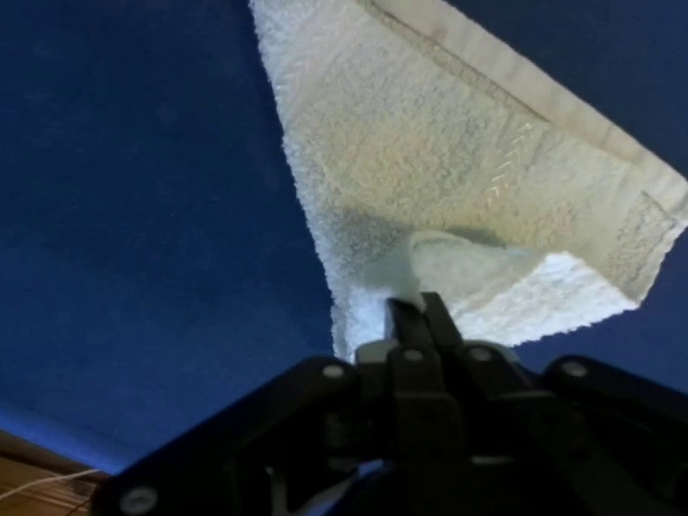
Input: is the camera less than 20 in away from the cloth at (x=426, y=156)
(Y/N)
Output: Y
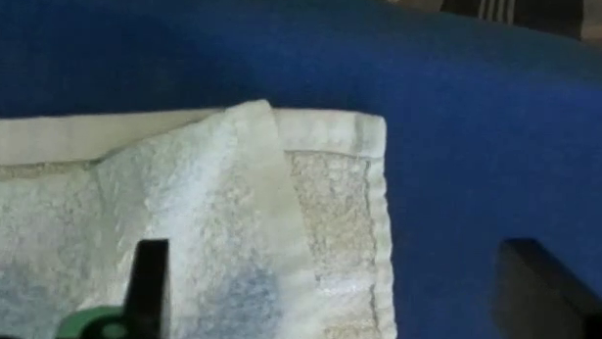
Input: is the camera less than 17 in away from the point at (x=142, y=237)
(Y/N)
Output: Y
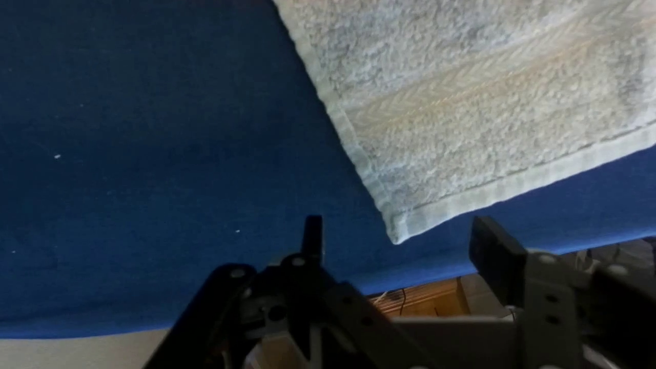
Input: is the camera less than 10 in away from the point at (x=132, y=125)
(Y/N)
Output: Y
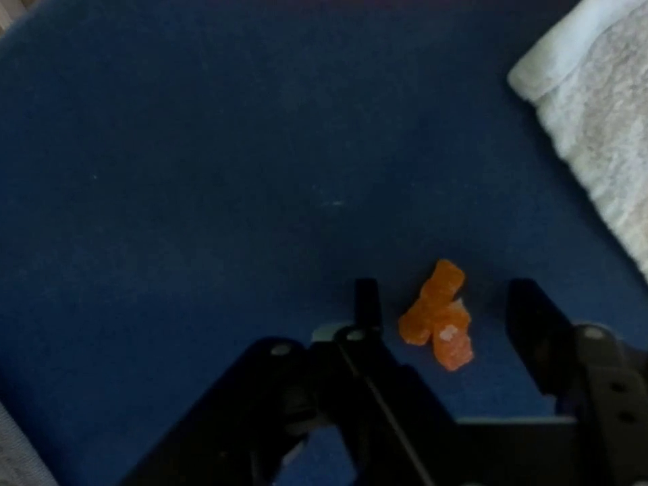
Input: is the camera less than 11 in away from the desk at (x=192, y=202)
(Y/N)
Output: Y
